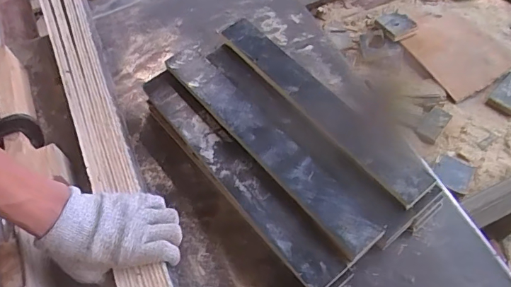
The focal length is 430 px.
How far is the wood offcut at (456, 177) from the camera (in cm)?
63.3
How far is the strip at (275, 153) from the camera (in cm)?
55.0
